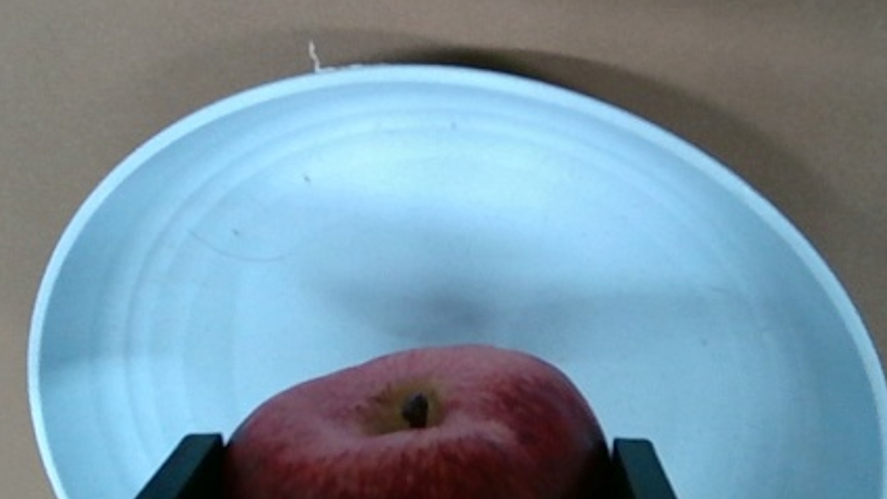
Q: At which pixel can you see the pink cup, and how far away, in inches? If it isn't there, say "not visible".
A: not visible
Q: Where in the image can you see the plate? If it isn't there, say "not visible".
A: [462, 236]
